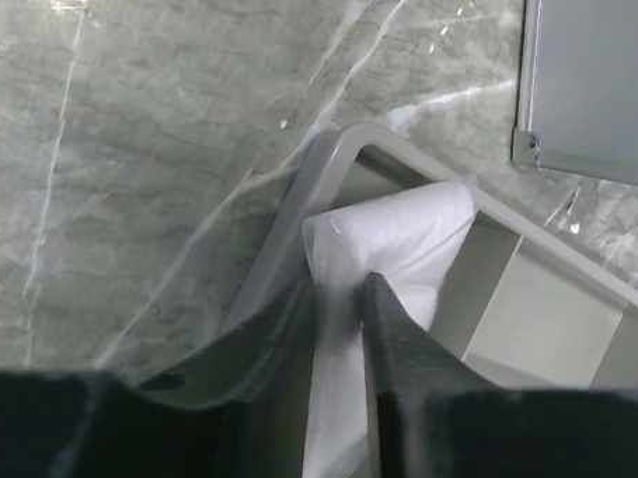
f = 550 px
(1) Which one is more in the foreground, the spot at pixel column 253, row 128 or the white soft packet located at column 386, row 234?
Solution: That would be the white soft packet located at column 386, row 234.
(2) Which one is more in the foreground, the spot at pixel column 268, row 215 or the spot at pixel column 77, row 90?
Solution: That would be the spot at pixel column 77, row 90.
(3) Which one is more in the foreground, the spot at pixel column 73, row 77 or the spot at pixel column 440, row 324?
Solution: That would be the spot at pixel column 73, row 77.
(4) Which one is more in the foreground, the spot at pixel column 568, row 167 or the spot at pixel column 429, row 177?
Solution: That would be the spot at pixel column 429, row 177.
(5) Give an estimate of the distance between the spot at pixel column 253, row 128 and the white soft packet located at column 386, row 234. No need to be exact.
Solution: It's about 7 cm.
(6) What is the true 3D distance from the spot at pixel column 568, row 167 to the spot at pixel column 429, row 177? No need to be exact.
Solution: 7 cm or so.
